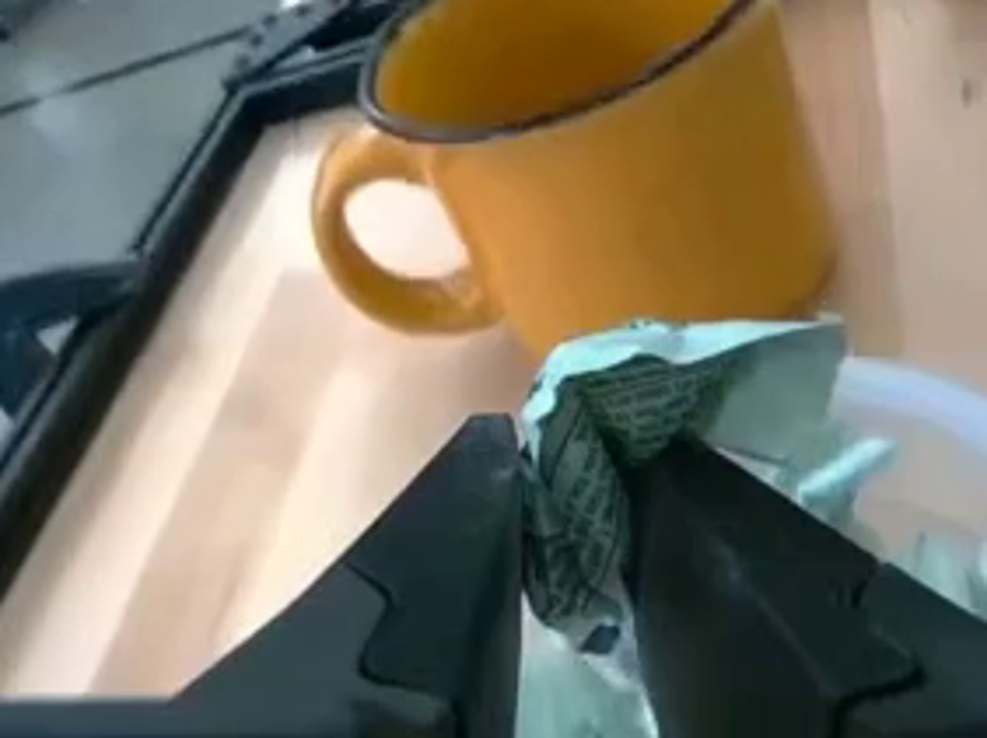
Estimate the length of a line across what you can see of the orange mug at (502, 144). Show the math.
Real size: about 12.8 cm
Endpoints: (315, 182), (792, 87)
Apparent size = sqrt((792 - 315)^2 + (182 - 87)^2) = 486 px
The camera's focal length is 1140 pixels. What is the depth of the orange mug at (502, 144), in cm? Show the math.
Depth = focal length * real size / apparent size = 1140 * 12.8 / 486 = 30.0 cm
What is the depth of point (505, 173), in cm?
25.8
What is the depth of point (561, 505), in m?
0.099
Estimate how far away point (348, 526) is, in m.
0.314
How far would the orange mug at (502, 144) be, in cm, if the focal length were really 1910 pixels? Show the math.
Depth = focal length * real size / apparent size = 1910 * 12.8 / 486 = 50.3 cm
